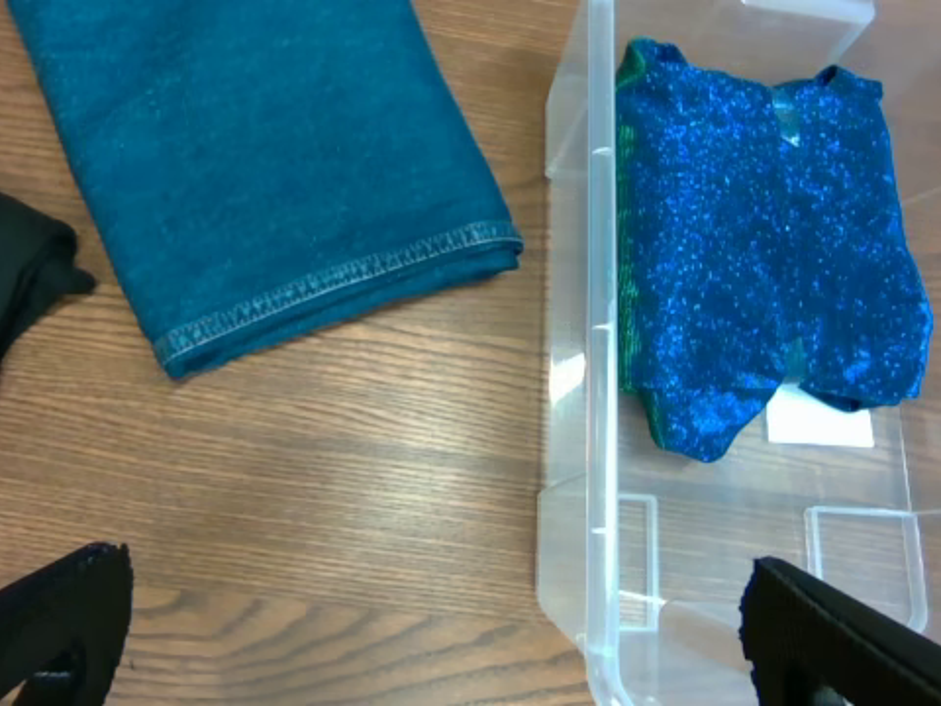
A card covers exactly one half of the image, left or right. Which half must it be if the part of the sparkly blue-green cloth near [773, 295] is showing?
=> Left.
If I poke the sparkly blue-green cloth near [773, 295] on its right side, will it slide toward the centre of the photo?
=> Yes.
